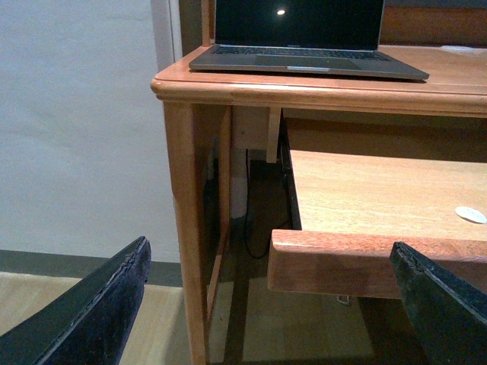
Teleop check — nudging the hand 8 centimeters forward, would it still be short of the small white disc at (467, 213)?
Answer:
Yes.
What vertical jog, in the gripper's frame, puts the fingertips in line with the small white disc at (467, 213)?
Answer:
It's 9.3 centimeters down in the gripper's frame.
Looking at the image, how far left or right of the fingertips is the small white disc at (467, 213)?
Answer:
I'd say 20.1 centimeters right.
